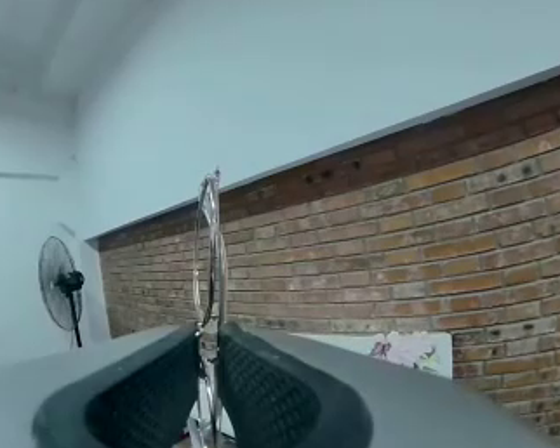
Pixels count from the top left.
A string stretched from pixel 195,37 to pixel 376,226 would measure 1.28 m.
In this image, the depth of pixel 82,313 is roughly 1.98 m.
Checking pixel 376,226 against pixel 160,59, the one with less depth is pixel 376,226.
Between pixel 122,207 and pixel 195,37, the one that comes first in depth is pixel 195,37.
